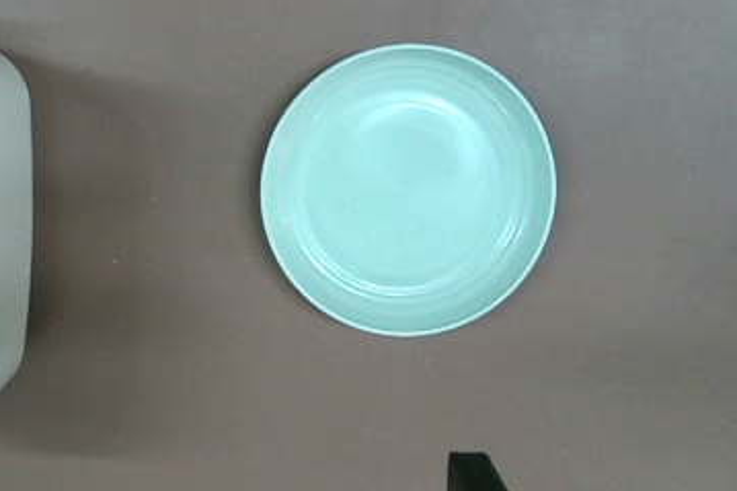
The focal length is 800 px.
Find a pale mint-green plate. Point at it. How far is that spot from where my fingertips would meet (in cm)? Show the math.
Where the fingertips would meet: pixel (217, 474), depth ~ 16.4 cm
Pale mint-green plate: pixel (409, 175), depth ~ 55.0 cm
Ahead = object depth - fingertip depth = 55.0 - 16.4 = 38.6 cm
Right of the fingertips ~ 10.9 cm
Down from the fingertips ~ -6.1 cm
Straight-line distance = sqrt(ahead**2 + right**2 + down**2) = sqrt(38.6**2 + 10.9**2 + (-6.1)**2) = 40.6 cm
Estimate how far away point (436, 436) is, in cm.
58.1
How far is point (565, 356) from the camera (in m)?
0.57
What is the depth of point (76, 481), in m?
0.59
